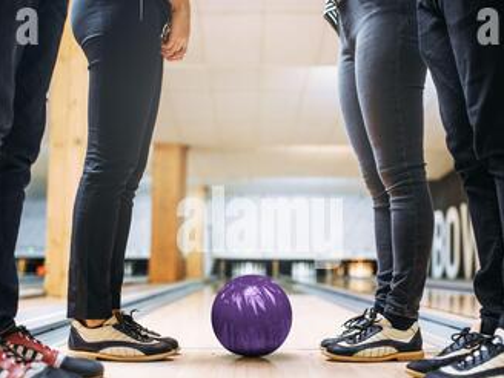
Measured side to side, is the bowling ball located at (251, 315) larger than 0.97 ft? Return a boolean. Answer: False
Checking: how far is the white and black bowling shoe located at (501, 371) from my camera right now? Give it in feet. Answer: 5.4 ft.
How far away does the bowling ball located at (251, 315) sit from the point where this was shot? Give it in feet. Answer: 6.9 ft.
